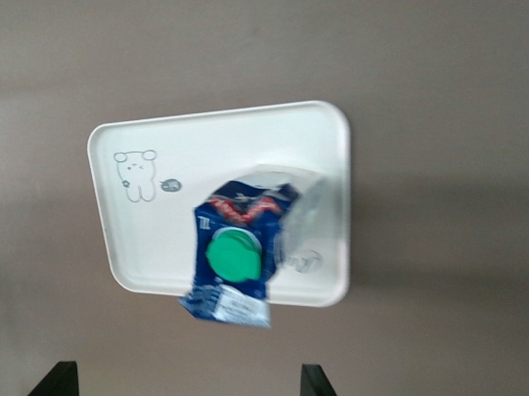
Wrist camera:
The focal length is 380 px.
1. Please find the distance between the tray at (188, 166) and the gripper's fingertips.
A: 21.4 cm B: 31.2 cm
B
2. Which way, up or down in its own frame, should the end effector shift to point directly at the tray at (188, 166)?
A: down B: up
B
